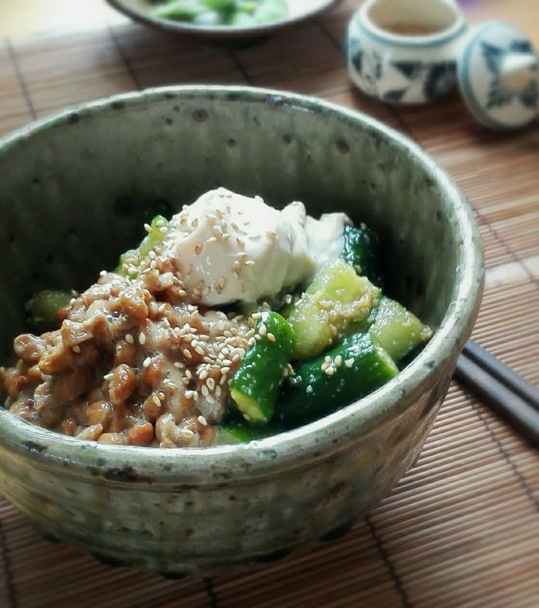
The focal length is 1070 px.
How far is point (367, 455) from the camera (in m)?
0.270
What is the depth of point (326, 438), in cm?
25.5
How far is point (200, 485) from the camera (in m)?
0.251
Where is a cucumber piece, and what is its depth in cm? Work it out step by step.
Pixel: (334, 380)
Edges: (275, 415), (384, 351)
Apparent size = √((384 − 275)² + (415 − 351)²) = 126 px
Real size ≈ 3.6 cm
Depth = focal length × real size ÷ apparent size = 1070 × 3.6 ÷ 126 = 30.6 cm
